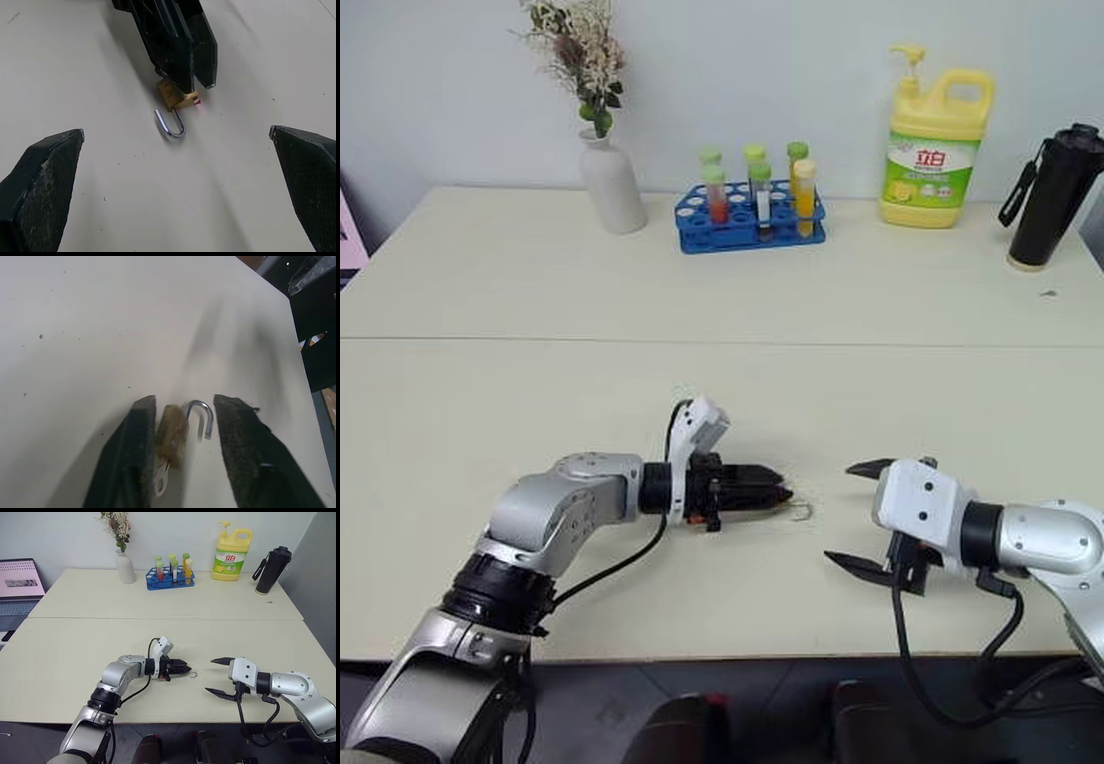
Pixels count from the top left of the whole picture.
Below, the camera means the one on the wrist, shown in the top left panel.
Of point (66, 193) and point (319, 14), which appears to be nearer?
point (66, 193)

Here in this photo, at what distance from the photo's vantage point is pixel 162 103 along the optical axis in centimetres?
20.2

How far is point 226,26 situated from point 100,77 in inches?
5.53

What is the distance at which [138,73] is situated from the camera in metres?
0.208

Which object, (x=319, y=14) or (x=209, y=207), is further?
(x=319, y=14)

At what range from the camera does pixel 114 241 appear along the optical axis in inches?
5.86

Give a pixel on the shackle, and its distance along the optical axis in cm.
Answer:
(172, 123), 19.7 cm

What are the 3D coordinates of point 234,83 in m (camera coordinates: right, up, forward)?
(0.055, 0.036, 0.231)

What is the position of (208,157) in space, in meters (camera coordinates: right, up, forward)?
(0.028, -0.022, 0.192)

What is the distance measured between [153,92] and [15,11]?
5.01 inches

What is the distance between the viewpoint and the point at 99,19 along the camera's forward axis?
22.2 centimetres

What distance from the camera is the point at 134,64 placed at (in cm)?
21.1

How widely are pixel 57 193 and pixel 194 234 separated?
0.109 metres

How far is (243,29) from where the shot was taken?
27.1 cm

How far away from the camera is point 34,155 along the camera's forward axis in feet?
0.237

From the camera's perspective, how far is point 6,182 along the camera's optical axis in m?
0.063

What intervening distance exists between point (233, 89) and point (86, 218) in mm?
150

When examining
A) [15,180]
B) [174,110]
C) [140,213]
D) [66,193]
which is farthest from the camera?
[174,110]
